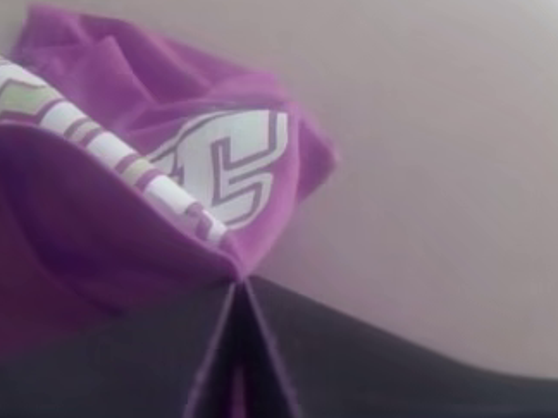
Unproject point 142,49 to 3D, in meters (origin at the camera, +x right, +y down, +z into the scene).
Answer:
(-0.065, -0.076, 0.269)

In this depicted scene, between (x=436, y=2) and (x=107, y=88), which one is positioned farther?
(x=436, y=2)

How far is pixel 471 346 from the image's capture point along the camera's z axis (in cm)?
27.5

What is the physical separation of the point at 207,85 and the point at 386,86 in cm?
10.3

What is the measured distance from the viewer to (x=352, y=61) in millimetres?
317

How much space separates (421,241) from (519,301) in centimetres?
6.2

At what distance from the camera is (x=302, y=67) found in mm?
312

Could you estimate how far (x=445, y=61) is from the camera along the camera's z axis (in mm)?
323

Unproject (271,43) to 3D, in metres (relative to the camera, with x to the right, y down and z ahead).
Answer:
(-0.004, -0.090, 0.314)

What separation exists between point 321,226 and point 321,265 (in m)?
0.020

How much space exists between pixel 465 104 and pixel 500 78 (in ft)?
0.105

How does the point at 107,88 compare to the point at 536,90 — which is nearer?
the point at 107,88

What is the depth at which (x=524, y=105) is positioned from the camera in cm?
32.1

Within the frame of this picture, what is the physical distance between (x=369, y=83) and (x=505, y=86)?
84mm

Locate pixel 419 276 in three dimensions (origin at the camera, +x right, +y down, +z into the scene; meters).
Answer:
(0.068, 0.034, 0.283)

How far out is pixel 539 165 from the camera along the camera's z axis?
0.310 m

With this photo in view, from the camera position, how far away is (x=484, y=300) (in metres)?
0.283

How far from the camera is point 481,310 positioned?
0.281m

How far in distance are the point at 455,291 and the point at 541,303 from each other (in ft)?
0.166

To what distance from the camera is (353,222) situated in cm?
28.8
